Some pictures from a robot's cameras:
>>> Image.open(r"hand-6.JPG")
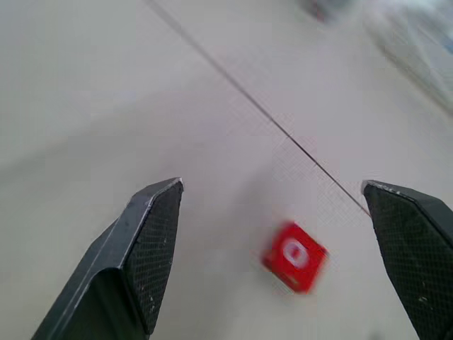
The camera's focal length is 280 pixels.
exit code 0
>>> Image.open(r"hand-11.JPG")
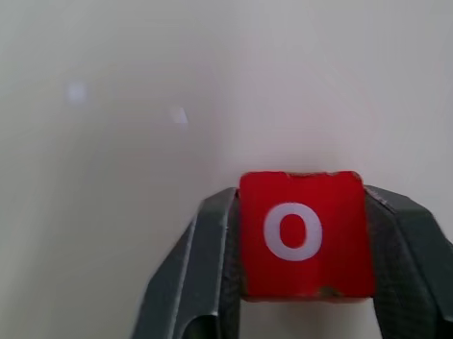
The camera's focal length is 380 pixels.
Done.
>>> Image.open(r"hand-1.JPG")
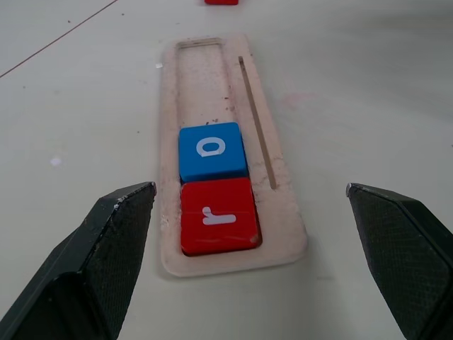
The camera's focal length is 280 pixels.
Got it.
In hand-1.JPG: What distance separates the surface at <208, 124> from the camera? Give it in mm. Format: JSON {"answer_mm": 138}
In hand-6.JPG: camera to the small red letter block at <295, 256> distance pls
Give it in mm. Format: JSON {"answer_mm": 147}
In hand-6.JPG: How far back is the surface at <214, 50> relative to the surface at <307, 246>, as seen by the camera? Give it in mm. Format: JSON {"answer_mm": 61}
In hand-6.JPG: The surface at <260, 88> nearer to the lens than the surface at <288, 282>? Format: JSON {"answer": false}
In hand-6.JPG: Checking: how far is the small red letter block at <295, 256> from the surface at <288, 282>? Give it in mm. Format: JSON {"answer_mm": 13}
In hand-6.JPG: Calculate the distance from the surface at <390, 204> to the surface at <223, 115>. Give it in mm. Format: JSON {"answer_mm": 125}
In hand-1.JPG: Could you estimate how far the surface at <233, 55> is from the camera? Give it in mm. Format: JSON {"answer_mm": 171}
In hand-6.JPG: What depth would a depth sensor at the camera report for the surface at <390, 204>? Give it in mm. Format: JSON {"answer_mm": 81}
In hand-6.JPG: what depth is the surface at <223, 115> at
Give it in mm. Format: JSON {"answer_mm": 187}
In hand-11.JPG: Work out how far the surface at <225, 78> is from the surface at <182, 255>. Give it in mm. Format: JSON {"answer_mm": 69}
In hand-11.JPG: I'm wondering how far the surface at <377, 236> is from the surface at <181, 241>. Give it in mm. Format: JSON {"answer_mm": 44}
